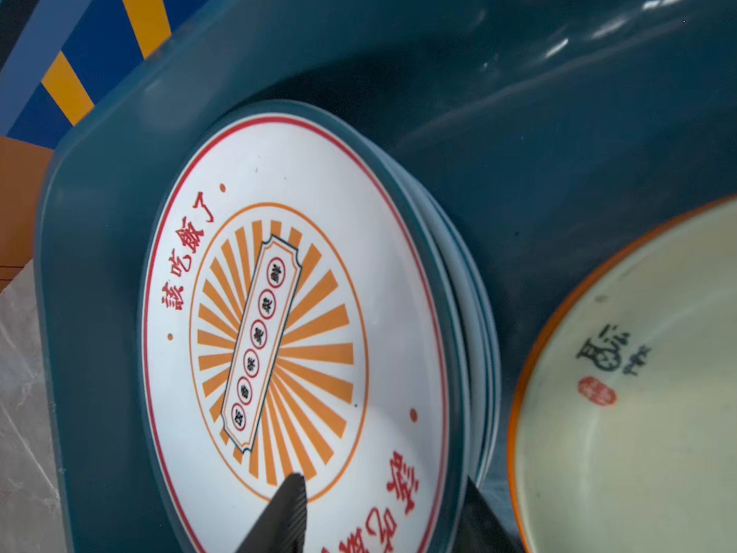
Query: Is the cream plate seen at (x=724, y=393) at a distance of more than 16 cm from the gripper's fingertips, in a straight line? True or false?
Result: false
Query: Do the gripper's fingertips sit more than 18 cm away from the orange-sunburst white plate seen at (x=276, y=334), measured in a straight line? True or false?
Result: false
